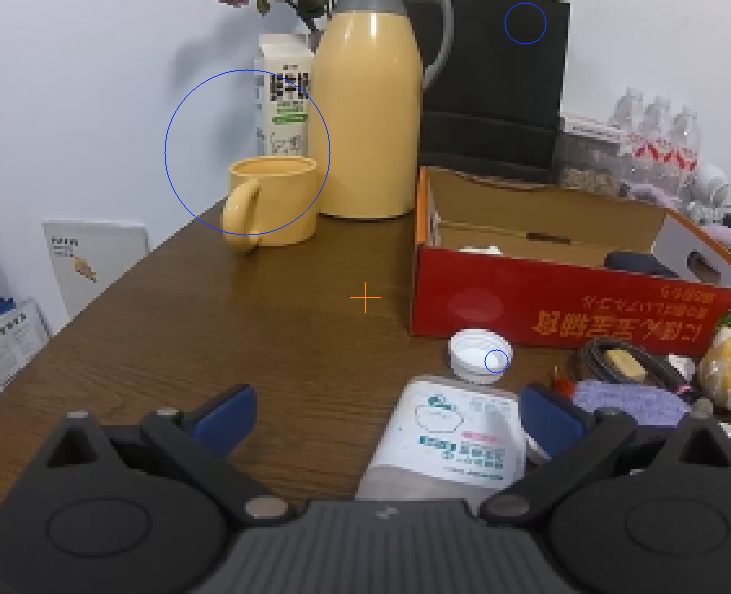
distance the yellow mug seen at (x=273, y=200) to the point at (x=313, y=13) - 33 centimeters
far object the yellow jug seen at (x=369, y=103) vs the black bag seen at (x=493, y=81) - the black bag
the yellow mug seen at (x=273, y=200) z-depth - 38 centimeters
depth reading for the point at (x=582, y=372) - 25 centimeters
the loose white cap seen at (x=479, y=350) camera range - 25 centimeters
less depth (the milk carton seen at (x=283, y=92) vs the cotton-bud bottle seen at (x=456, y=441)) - the cotton-bud bottle
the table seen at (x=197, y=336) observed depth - 28 centimeters
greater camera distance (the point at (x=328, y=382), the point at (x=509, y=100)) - the point at (x=509, y=100)
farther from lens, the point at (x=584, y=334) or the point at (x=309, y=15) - the point at (x=309, y=15)
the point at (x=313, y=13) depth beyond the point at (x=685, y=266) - 13 centimeters
